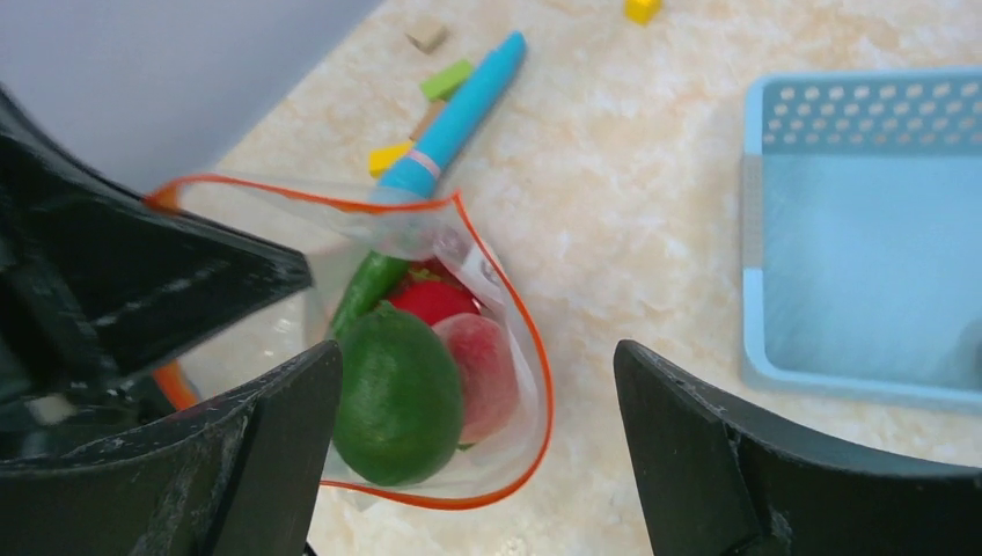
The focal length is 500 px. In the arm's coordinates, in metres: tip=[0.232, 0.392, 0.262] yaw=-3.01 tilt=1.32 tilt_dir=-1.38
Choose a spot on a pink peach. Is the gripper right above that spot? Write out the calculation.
Pink peach: pixel (486, 375)
Going straight down, the gripper lands at: (557, 450)
Gap right in the image ≈ -0.023 m
Gap up in the image ≈ 0.023 m
Image right, in the arm's axes = (cos(yaw), sin(yaw)) = (cos(-3.01), sin(-3.01)) = (-0.991, -0.131)
Image up, in the arm's axes = (-sin(yaw), cos(yaw)) = (0.131, -0.991)
Move = gap right × image right + gap up × image up = -0.023 × (-0.991, -0.131) + 0.023 × (0.131, -0.991) = (0.026, -0.020) m
Target = tip + move = (0.232, 0.392) + (0.026, -0.020) = (0.258, 0.372) m
Length of the move = √(0.026² + (-0.020)²) = 0.033 m
Lined up (within 0.02 m)? 0.033 ≥ 0.02, so no
